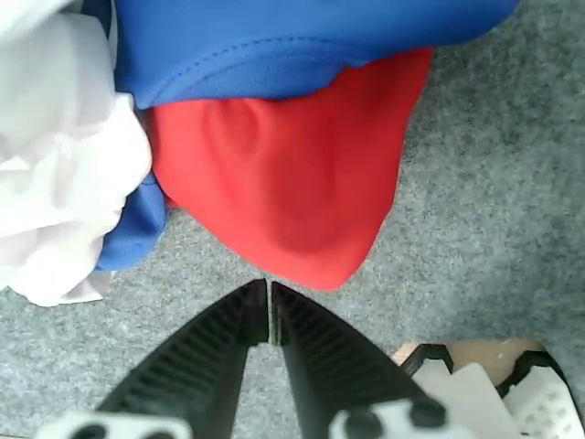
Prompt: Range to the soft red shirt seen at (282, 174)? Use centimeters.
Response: Around 12.9 centimeters.

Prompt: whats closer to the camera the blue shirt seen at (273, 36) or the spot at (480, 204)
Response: The blue shirt seen at (273, 36).

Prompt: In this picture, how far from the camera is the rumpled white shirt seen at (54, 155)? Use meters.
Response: Around 0.114 meters.

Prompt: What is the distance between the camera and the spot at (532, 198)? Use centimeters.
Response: Around 19.2 centimeters.

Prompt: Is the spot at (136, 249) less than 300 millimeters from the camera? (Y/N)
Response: Y.

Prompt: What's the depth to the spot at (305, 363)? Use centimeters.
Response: Around 9.4 centimeters.

